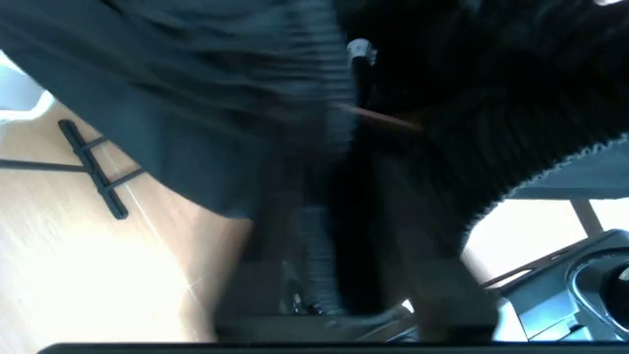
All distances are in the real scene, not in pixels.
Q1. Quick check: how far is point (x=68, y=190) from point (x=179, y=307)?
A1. Around 59.3 centimeters, point to point.

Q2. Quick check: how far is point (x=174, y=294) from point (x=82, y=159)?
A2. Around 59.3 centimeters, point to point.

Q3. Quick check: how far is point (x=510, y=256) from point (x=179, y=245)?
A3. Around 136.3 centimeters, point to point.

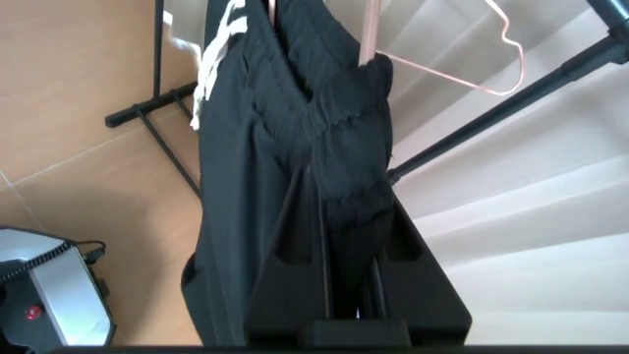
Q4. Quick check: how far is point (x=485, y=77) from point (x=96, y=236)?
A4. Around 118.3 centimeters, point to point.

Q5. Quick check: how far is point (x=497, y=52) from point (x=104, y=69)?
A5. Around 134.6 centimeters, point to point.

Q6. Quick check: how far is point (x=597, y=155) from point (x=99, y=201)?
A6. Around 131.8 centimeters, point to point.

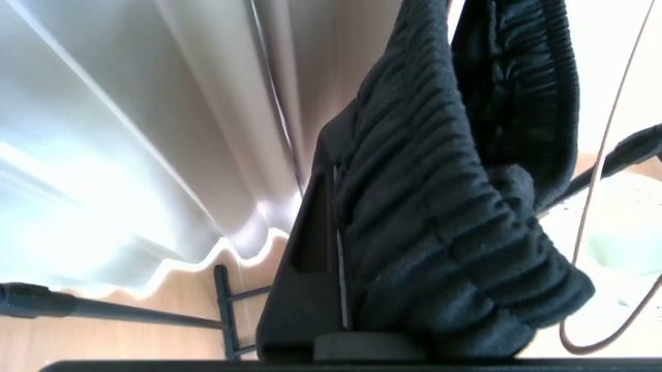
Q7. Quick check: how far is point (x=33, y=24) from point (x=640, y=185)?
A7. Around 146.1 centimeters, point to point.

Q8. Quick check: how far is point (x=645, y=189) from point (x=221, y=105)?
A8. Around 125.2 centimeters, point to point.

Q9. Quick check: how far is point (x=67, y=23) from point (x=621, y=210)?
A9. Around 137.5 centimeters, point to point.

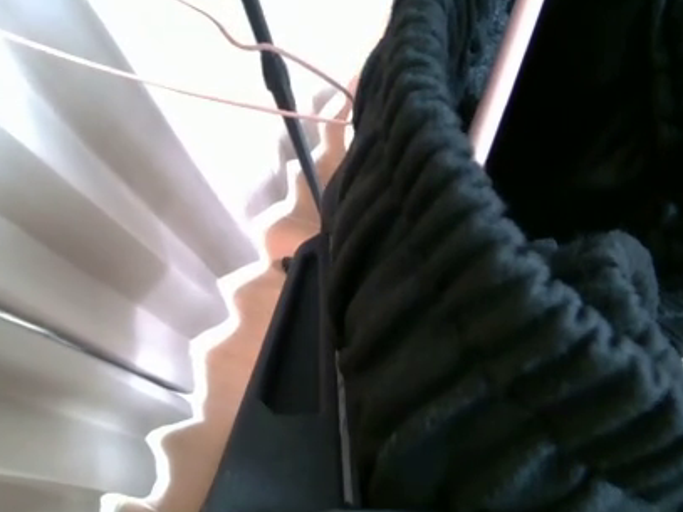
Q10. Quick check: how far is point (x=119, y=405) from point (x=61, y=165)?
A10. Around 53.8 centimeters, point to point.

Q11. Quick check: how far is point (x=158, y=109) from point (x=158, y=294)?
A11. Around 36.4 centimeters, point to point.

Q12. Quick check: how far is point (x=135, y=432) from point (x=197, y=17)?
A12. Around 83.6 centimeters, point to point.

